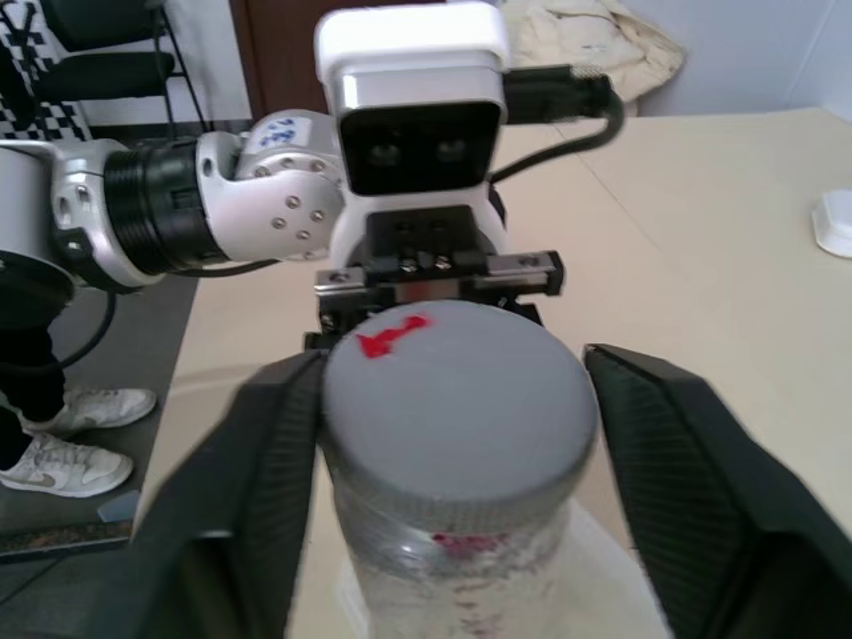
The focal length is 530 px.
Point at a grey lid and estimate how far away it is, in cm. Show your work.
Pixel: (462, 418)
Edges: (326, 418), (597, 418)
Size in the image = 597 - 326 = 271 px
Actual size ≈ 4.6 cm
Distance from the camera = focal length · actual size / size in the image = 530 · 4.6 / 271 = 9.0 cm
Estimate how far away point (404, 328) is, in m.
0.106
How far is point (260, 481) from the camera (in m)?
0.066
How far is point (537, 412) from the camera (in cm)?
9.0
